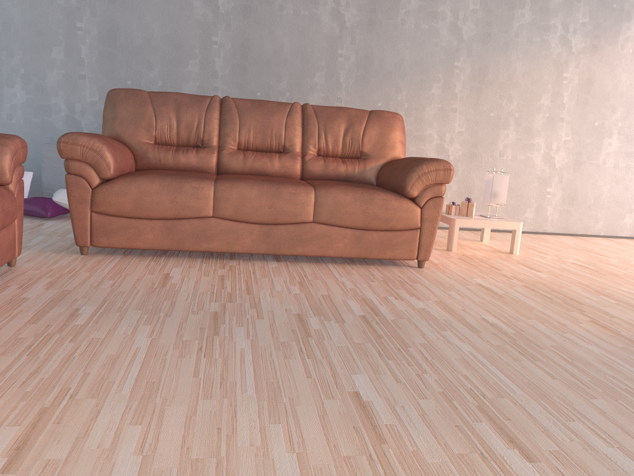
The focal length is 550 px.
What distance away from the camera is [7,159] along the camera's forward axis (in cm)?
244

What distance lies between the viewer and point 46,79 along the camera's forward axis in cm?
437

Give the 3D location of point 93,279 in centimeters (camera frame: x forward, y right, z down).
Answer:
(252, -103, 19)

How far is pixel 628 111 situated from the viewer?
5.17m

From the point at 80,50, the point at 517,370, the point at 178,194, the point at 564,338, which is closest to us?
the point at 517,370

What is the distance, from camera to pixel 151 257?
3.05m

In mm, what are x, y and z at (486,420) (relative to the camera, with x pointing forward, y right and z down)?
(1447, 446, 481)

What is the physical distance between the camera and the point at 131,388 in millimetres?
1479

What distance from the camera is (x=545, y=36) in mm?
4925

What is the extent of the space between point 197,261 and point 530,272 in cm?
203

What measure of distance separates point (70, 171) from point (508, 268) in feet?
8.64

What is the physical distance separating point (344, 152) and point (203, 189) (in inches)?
46.9

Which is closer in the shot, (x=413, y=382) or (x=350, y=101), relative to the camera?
(x=413, y=382)

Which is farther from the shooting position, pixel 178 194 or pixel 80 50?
pixel 80 50

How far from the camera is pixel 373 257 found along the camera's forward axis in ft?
10.5

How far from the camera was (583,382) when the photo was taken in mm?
1747

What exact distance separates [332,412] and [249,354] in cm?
44

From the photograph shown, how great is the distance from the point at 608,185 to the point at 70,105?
193 inches

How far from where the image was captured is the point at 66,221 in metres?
3.99

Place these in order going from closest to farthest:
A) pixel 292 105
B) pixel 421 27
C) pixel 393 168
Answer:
pixel 393 168
pixel 292 105
pixel 421 27

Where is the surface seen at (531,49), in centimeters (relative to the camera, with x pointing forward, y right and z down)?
(492, 192, -169)

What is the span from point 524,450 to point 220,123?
291 centimetres

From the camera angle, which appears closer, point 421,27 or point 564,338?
point 564,338
